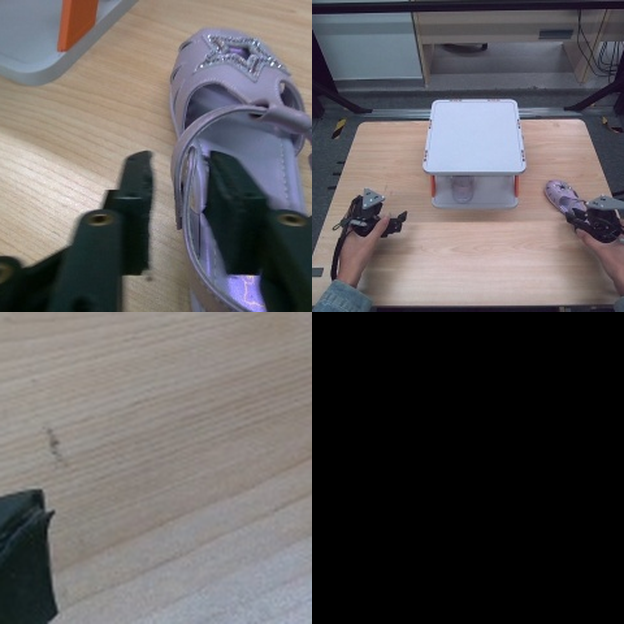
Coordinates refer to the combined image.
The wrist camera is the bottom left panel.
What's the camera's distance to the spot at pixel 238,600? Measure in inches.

I'd estimate 5.5 in.

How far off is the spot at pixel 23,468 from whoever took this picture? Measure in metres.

The camera is 0.170 m from the spot at pixel 23,468.

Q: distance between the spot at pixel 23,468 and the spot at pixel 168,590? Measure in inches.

~2.4 in

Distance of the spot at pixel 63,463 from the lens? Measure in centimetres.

About 17.0 cm from the camera.

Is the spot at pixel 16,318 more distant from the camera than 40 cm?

no

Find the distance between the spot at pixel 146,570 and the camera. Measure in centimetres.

About 14.7 cm from the camera.

